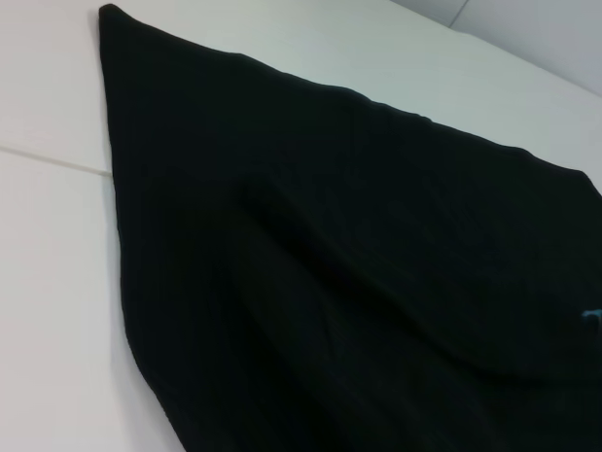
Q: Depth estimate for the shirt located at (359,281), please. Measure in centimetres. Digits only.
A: 32.0
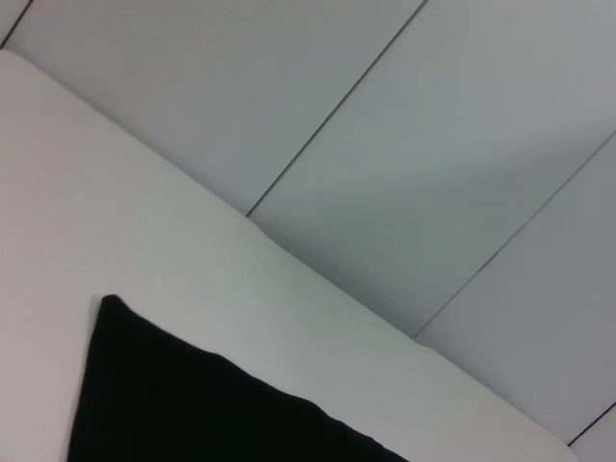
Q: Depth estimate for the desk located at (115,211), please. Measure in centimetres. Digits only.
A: 57.6
